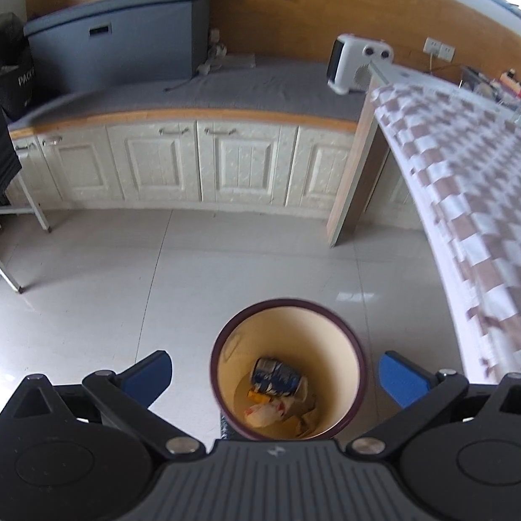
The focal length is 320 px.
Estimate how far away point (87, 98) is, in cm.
87.8
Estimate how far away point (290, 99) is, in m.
0.914
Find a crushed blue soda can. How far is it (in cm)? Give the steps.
Position in the image: (272, 377)
Endpoints: (252, 372), (299, 384)
Span in the image = sqrt((299 - 252)^2 + (384 - 372)^2) = 49 px
Real span ≈ 10.1 cm
Depth = focal length * real span / span in the image = 320 * 10.1 / 49 = 66.0 cm
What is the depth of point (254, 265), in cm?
117.3
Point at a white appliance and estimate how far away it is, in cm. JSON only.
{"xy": [352, 55], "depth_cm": 86.2}
